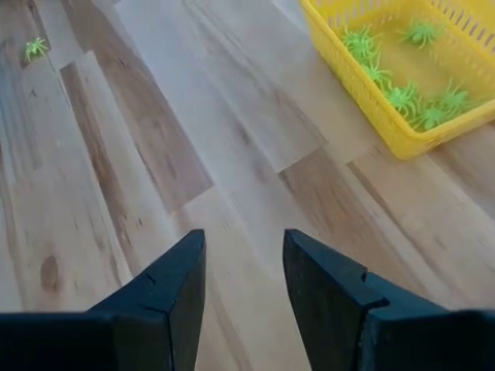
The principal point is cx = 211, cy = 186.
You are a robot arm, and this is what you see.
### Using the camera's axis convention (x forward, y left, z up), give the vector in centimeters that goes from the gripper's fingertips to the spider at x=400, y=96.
(12.5, -11.7, 8.2)

